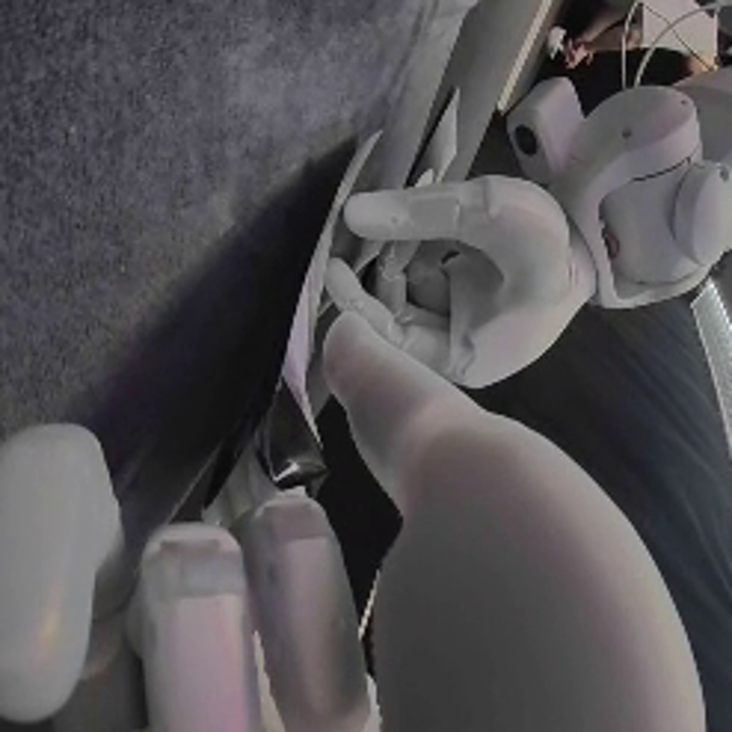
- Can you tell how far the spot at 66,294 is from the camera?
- 7.2 cm
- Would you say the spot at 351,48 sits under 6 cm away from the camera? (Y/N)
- N
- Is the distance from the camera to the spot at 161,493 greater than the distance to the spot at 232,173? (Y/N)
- Y
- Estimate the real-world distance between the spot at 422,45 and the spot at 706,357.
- 261.8 cm
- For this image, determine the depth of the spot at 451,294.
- 27.6 cm
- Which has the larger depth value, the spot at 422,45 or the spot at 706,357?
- the spot at 706,357
